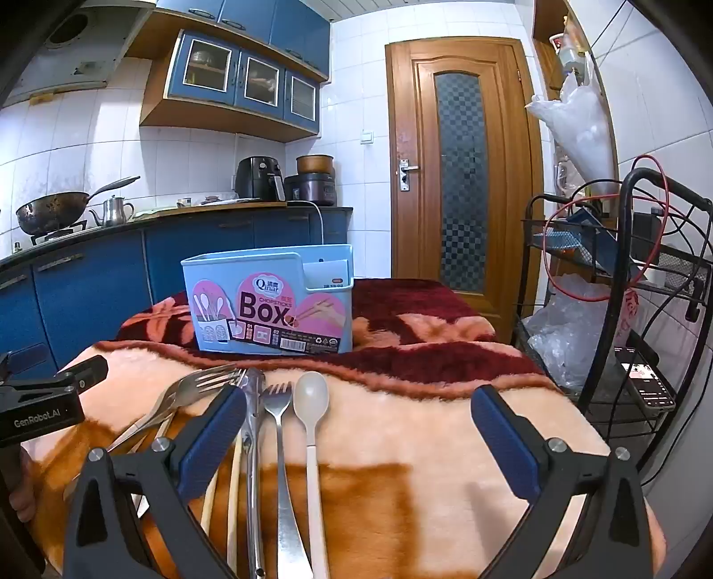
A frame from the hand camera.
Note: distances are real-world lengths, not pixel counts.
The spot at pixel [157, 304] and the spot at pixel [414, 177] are 132.2 centimeters apart.
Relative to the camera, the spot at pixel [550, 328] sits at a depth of 36.5 centimeters.
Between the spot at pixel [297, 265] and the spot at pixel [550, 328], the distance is 39.4 centimeters.
